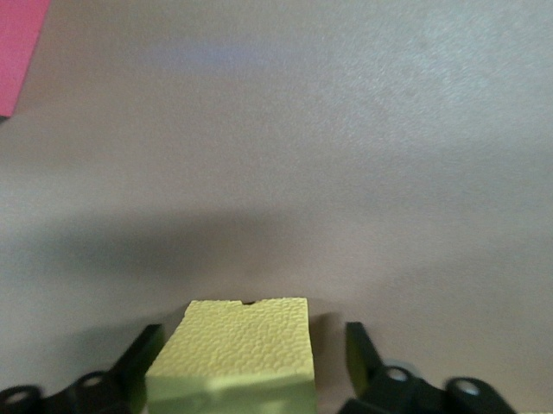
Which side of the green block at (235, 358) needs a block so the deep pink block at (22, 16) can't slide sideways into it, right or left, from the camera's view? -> Left.
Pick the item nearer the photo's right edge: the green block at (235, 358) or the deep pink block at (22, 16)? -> The green block.
